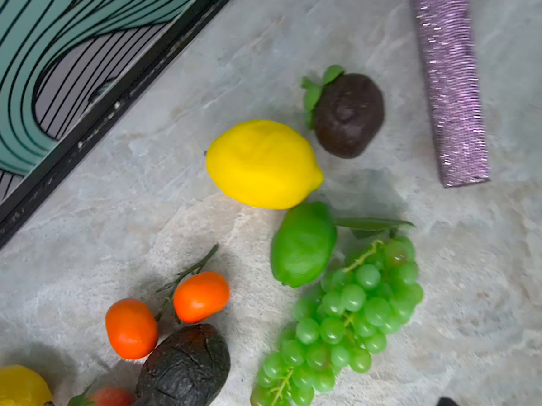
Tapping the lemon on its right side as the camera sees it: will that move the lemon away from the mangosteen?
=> yes
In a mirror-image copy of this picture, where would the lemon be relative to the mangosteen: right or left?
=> right
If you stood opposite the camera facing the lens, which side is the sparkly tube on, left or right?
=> left
